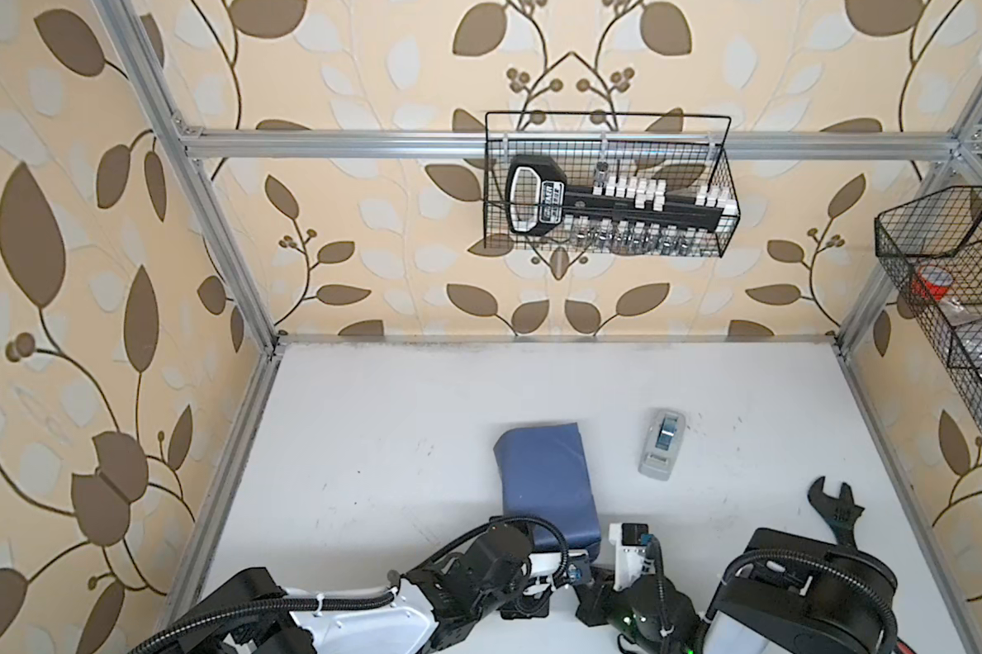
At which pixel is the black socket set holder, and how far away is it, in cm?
(540, 201), 85.8 cm
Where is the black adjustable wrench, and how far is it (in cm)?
(840, 514), 96.7 cm
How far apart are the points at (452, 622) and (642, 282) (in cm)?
76.7
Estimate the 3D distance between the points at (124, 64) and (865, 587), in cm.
108.7
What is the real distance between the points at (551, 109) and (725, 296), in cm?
50.5
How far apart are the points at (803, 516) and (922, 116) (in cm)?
63.0
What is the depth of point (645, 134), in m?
0.94
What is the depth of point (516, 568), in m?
0.69
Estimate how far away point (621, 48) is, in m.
0.84
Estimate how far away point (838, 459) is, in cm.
104.7
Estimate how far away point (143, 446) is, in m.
0.88
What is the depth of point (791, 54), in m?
0.84
